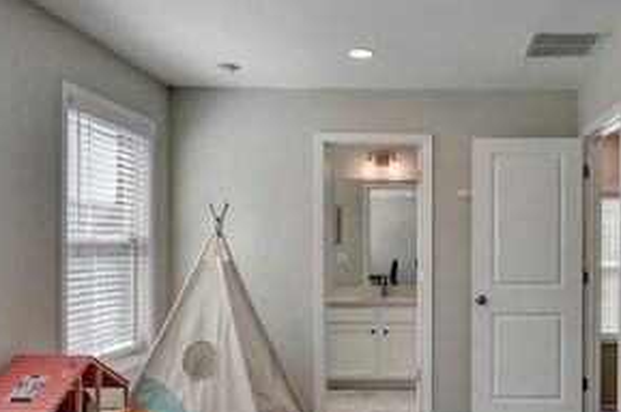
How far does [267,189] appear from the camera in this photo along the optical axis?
4.78m

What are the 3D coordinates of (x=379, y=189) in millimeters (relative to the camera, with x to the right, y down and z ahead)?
(710, -151, 6227)

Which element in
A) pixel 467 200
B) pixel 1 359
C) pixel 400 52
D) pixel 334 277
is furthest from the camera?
pixel 334 277

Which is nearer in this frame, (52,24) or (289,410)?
(52,24)

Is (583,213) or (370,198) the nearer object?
(583,213)

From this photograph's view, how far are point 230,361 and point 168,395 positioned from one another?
0.38 m

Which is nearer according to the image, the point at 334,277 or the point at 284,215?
the point at 284,215

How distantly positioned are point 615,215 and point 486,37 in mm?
2268

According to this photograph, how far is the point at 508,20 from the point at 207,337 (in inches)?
95.9

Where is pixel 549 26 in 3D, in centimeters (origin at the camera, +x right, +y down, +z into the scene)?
(127, -95, 322)

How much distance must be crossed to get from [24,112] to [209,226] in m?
1.77

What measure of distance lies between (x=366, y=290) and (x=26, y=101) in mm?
3700

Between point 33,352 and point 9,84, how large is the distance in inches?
49.6

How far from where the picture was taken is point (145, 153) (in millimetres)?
4557

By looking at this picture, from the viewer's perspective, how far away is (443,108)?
460cm

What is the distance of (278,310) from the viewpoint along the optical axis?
472 centimetres

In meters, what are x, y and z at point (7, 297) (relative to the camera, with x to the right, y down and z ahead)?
(-1.33, 0.43, 3.10)

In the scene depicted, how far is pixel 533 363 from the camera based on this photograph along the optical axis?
13.4ft

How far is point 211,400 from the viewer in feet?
11.8

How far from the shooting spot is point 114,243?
4173 millimetres

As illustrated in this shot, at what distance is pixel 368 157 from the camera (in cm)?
612

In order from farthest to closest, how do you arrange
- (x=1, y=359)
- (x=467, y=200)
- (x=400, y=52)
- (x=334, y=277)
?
1. (x=334, y=277)
2. (x=467, y=200)
3. (x=400, y=52)
4. (x=1, y=359)

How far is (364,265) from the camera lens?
625cm
